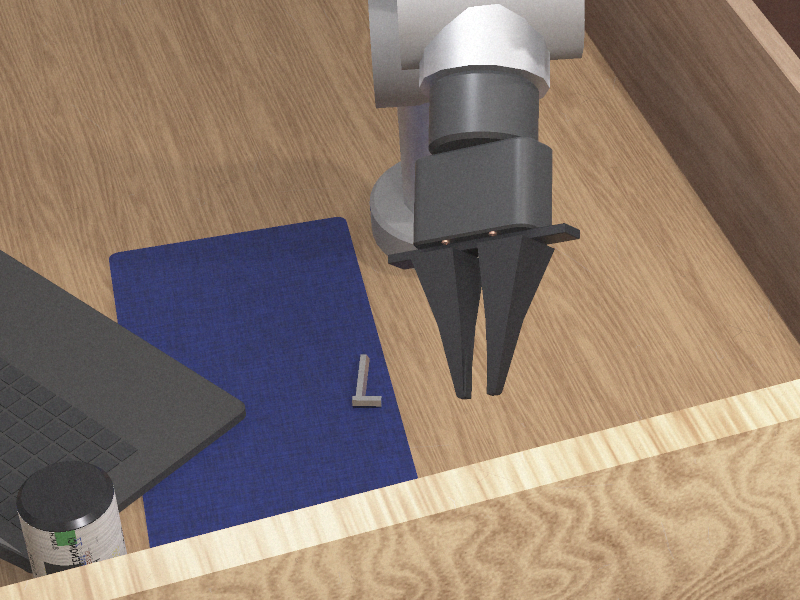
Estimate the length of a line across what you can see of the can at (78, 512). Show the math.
Real size: about 6.5 cm
Edges: (21, 526), (116, 503)
Apparent size = sqrt((116 - 21)^2 + (526 - 503)^2) = 98 px
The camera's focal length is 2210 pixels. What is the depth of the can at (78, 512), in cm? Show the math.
Distance from the camera = focal length * real size / apparent size = 2210 * 6.5 / 98 = 146.6 cm
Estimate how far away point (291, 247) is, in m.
1.861
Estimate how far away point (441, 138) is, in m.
1.308
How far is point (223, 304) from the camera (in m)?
1.810
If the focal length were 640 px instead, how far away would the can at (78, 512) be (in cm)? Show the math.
Distance from the camera = focal length * real size / apparent size = 640 * 6.5 / 98 = 42.4 cm
